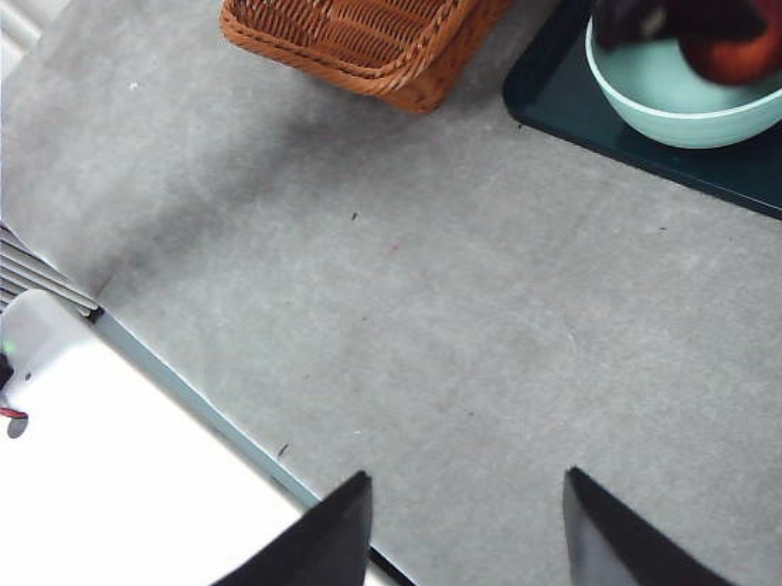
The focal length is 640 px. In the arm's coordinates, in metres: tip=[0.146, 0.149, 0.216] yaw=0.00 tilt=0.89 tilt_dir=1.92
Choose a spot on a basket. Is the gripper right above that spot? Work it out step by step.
Basket: pixel (361, 43)
Spot straight below the gripper: (632, 582)
Offset right in the picture: about -0.151 m
Offset up in the picture: about 0.366 m
Picture right, in the arm's axes = (cos(yaw), sin(yaw)) = (cos(0.00), sin(0.00)) = (1.000, 0.000)
Picture up, in the arm's axes = (-sin(yaw), cos(yaw)) = (0.000, 1.000)
Move = offset right * picture right + offset up * picture up = -0.151 * (1.000, 0.000) + 0.366 * (0.000, 1.000) = (-0.151, 0.366) m
Target = tip + move = (0.146, 0.149) + (-0.151, 0.366) = (-0.005, 0.515) m
Length of the move = sqrt((-0.151)^2 + 0.366^2) = 0.396 m
Lined up (within 0.02 m)? 0.396 >= 0.02, so no
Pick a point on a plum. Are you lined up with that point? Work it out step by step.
Plum: pixel (750, 48)
Spot straight below the gripper: (632, 582)
Offset right in the picture: about 0.088 m
Offset up in the picture: about 0.233 m
Picture right, in the arm's axes = (cos(yaw), sin(yaw)) = (cos(0.00), sin(0.00)) = (1.000, 0.000)
Picture up, in the arm's axes = (-sin(yaw), cos(yaw)) = (0.000, 1.000)
Move = offset right * picture right + offset up * picture up = 0.088 * (1.000, 0.000) + 0.233 * (0.000, 1.000) = (0.088, 0.233) m
Target = tip + move = (0.146, 0.149) + (0.088, 0.233) = (0.234, 0.382) m
Length of the move = sqrt(0.088^2 + 0.233^2) = 0.249 m
Lined up (within 0.02 m)? 0.249 >= 0.02, so no
